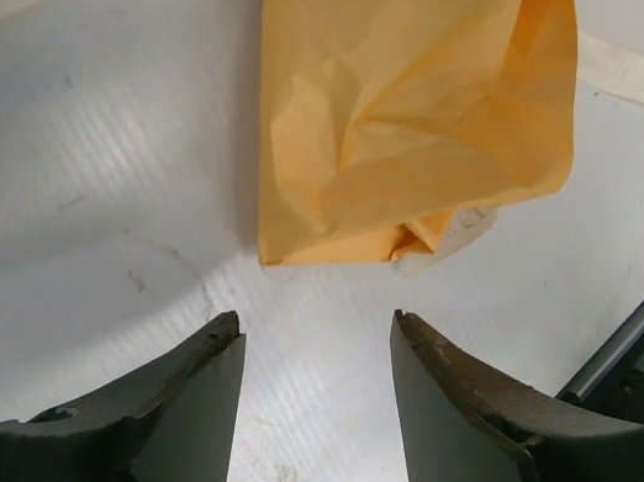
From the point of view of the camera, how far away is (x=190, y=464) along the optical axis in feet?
0.29

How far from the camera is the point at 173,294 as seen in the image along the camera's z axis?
0.583ft

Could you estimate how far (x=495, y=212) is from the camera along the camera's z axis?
260 mm

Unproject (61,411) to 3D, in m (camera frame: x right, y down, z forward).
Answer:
(-0.041, 0.027, 0.074)

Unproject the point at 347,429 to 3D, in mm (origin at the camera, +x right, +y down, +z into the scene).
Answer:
(13, 93, 234)

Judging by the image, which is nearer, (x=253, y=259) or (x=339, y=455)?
(x=253, y=259)

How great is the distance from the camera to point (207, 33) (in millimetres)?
168

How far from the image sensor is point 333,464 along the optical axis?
0.768ft

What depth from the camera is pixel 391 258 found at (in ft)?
0.73

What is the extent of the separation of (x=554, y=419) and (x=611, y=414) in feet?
1.18

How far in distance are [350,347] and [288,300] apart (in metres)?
0.04

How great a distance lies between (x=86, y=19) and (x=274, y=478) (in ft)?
0.64

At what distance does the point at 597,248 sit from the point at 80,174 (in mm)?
319

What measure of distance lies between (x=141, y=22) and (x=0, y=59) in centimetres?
4.2

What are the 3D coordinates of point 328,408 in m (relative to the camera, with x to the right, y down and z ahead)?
(0.003, 0.080, 0.226)

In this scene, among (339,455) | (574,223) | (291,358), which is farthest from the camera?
(574,223)

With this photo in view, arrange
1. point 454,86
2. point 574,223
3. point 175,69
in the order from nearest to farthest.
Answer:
point 175,69, point 454,86, point 574,223

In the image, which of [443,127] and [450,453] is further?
[443,127]

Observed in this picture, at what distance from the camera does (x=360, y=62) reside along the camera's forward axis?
0.16 m

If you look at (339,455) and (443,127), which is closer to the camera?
(443,127)

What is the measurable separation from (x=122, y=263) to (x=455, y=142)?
0.13 meters

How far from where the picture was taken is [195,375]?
9.4 cm

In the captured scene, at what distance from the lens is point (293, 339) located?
0.685 feet
